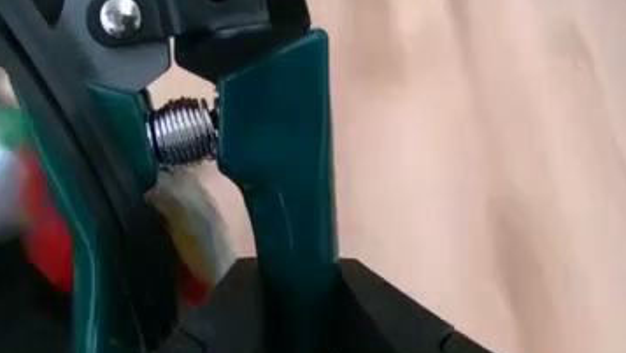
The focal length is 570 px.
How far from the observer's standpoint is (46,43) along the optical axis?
7.9cm

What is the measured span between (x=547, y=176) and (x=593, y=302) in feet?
0.292

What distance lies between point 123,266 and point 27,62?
0.034 m

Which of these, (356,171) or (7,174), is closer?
(7,174)

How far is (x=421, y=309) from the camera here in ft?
0.272

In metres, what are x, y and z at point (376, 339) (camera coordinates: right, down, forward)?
(0.008, 0.021, 0.075)

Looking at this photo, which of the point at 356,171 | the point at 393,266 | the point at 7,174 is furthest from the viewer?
the point at 356,171

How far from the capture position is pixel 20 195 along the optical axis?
22.3 centimetres

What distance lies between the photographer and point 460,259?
0.374 m

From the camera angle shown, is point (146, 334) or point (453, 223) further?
point (453, 223)

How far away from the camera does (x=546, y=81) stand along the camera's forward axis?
1.465 ft

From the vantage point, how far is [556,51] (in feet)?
1.510

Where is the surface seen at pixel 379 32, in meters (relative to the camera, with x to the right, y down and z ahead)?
(0.053, -0.117, 0.474)

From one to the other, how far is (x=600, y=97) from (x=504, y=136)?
8.0 cm

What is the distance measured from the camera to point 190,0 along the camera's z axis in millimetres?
80

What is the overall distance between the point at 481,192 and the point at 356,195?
0.083 meters

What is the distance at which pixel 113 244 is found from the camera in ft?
0.280
